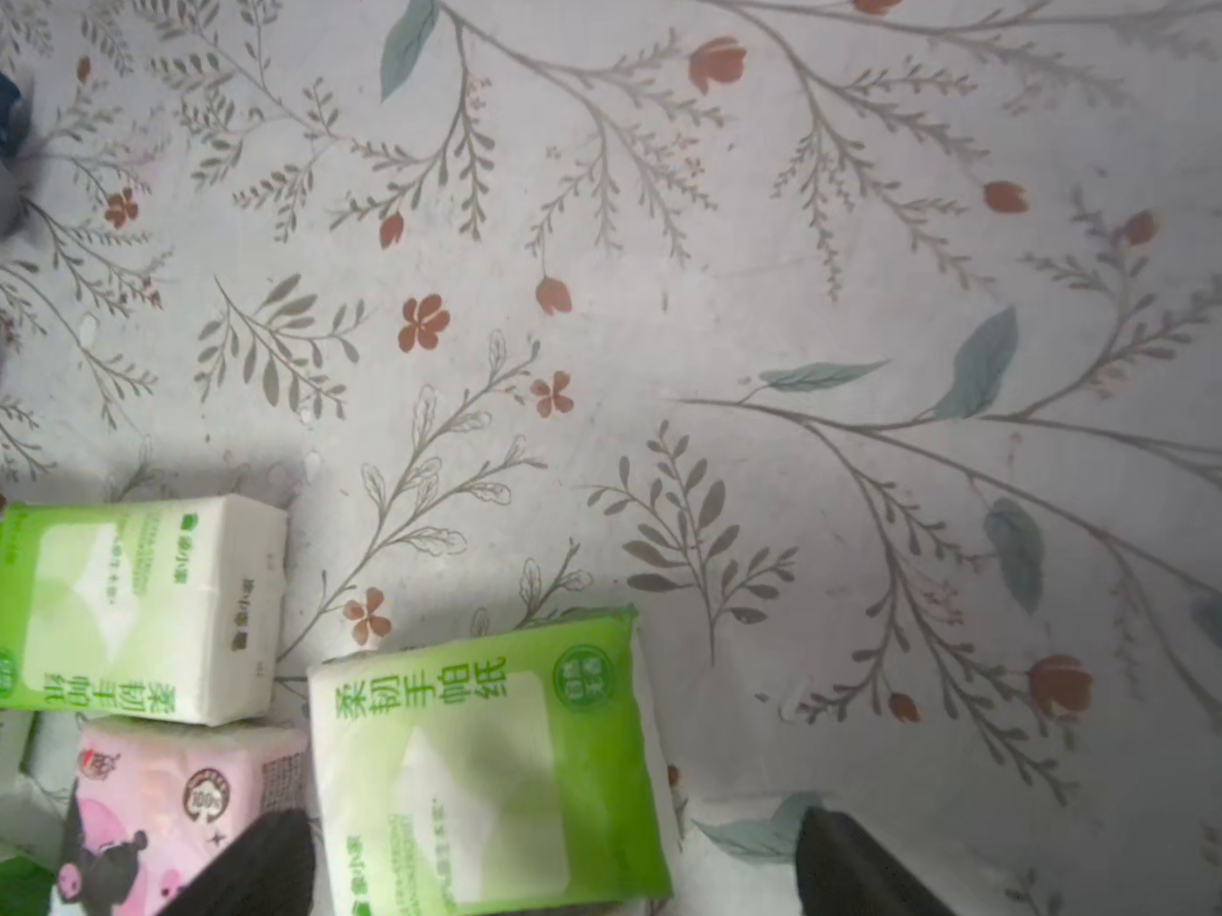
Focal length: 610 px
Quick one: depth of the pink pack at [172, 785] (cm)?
14.0

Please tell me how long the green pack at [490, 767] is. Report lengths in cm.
7.4

